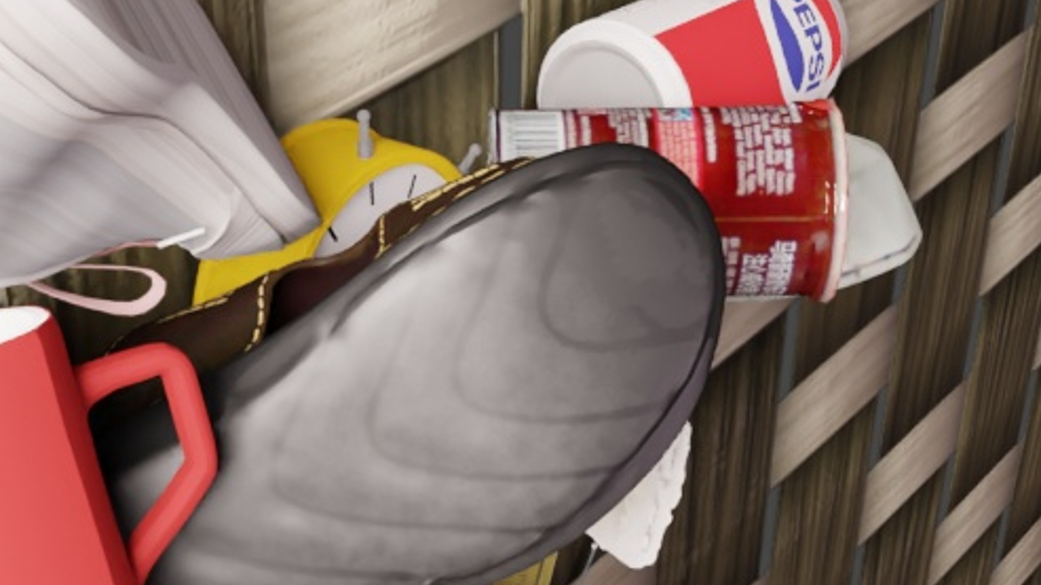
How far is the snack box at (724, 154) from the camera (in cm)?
68.4
